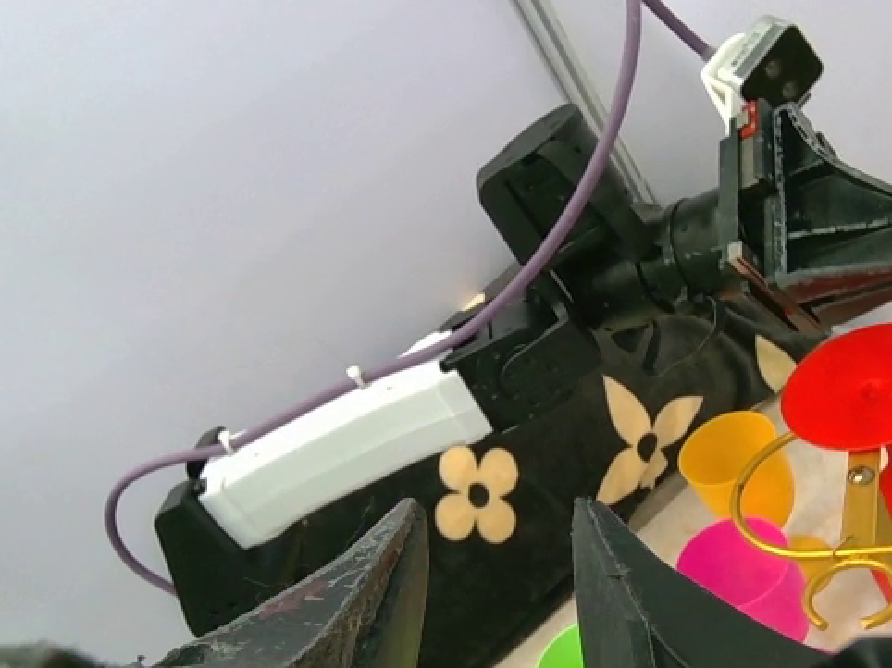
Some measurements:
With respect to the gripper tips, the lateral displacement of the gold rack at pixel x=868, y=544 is 0.129 m right.
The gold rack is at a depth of 0.260 m.
